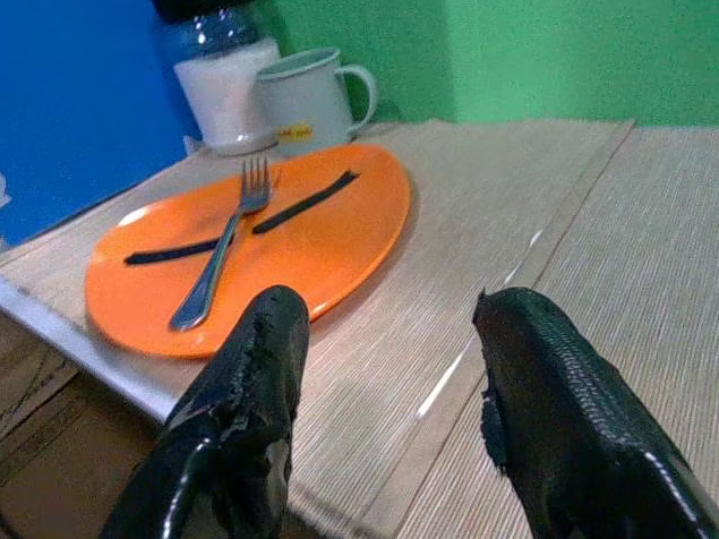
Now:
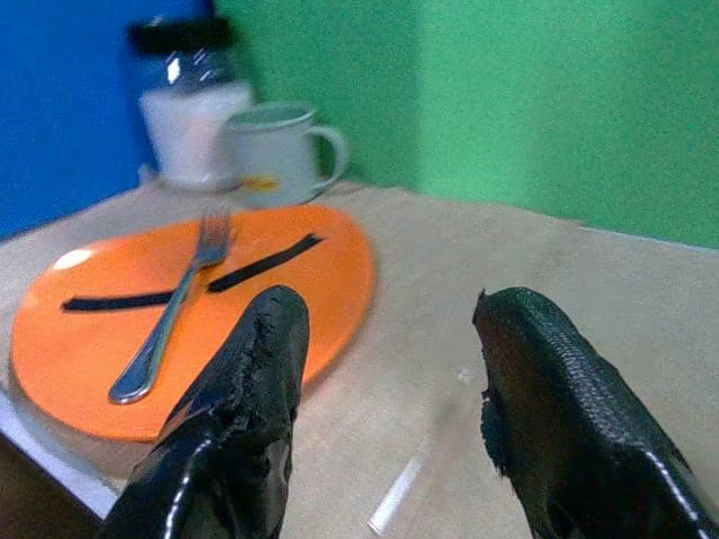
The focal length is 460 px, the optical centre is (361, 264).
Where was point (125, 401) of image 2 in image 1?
[185, 328]
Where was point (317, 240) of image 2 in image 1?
[354, 177]
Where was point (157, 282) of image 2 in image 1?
[206, 232]
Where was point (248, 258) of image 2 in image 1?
[289, 201]
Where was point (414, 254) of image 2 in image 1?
[453, 176]
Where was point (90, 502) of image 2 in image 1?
[162, 411]
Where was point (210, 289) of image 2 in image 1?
[254, 231]
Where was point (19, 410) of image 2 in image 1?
[98, 345]
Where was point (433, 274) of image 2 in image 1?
[473, 192]
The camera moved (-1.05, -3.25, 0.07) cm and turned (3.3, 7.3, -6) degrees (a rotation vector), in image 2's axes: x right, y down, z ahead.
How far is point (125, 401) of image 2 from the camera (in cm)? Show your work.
In image 1: (185, 328)
Lens distortion: small
With the camera's turn undone = (185, 328) rotated by (-3.3, -7.3, 6) degrees = (104, 337)
Disparity in y = 337 - 401 = -64 px
Pixels from centre = 337 - 264 = 73 px
Depth = (focal length · move down - pixels from centre · move ahead) / disparity = (460 · (-3.25) - 73 · 0.07) / (-64) = (-1495 - 5.11) / (-64) = -1500.11 / (-64) = 23.4 cm
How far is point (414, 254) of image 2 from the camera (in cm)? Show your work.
In image 1: (453, 176)
Lens distortion: small
With the camera's turn undone = (453, 176) rotated by (-3.3, -7.3, 6) degrees = (400, 211)
Disparity in y = 211 - 254 = -43 px
Pixels from centre = 211 - 264 = -53 px
Depth = (focal length · move down - pixels from centre · move ahead) / disparity = (460 · (-3.25) - (-53) · 0.07) / (-43) = (-1495 - (-3.71)) / (-43) = -1491.29 / (-43) = 34.7 cm
